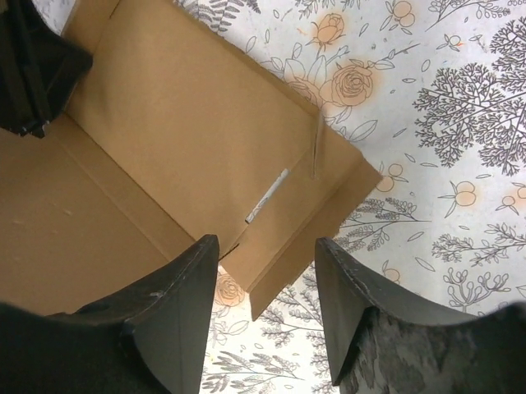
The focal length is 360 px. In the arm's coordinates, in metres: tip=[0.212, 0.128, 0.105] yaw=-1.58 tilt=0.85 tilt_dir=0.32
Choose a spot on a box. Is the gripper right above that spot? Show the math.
Box: pixel (99, 192)
Spot straight below the gripper: (319, 215)
Offset right in the image ≈ -0.164 m
Offset up in the image ≈ 0.015 m
Image right, in the arm's axes = (cos(yaw), sin(yaw)) = (cos(-1.58), sin(-1.58)) = (-0.009, -1.000)
Image up, in the arm's axes = (-sin(yaw), cos(yaw)) = (1.000, -0.009)
Move = offset right × image right + offset up × image up = -0.164 × (-0.009, -1.000) + 0.015 × (1.000, -0.009) = (0.016, 0.164) m
Goal = tip + move = (0.212, 0.128) + (0.016, 0.164) = (0.228, 0.292) m
Distance to move = √(0.016² + 0.164²) = 0.165 m
Lined up (within 0.02 m)? 0.165 ≥ 0.02, so no
